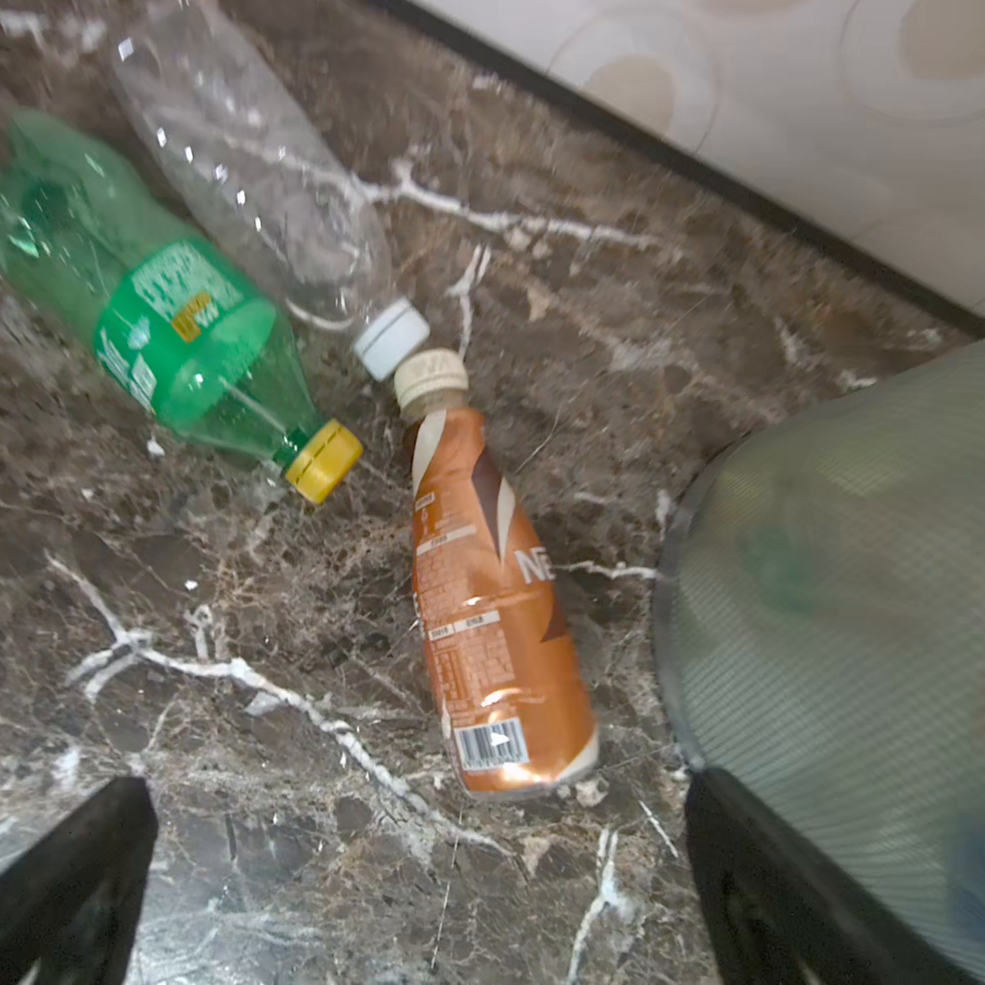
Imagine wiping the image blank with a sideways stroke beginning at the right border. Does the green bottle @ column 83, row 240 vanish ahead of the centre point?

no

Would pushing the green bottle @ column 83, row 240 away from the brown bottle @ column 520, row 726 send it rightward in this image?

no

